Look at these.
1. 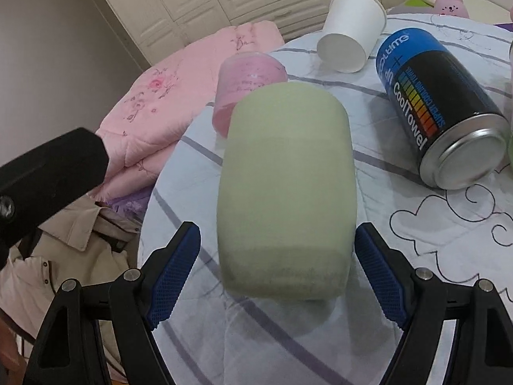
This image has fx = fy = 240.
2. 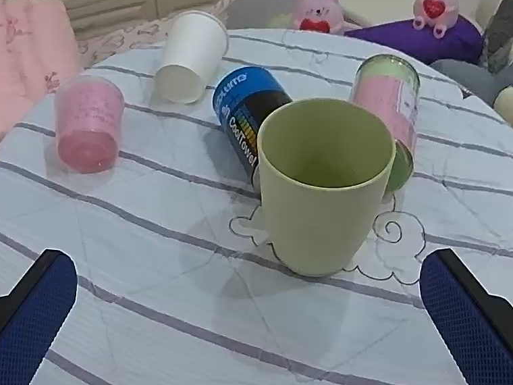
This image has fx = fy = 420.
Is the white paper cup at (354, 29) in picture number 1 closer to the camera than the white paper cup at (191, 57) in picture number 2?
yes
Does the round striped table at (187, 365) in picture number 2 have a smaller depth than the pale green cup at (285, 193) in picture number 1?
no
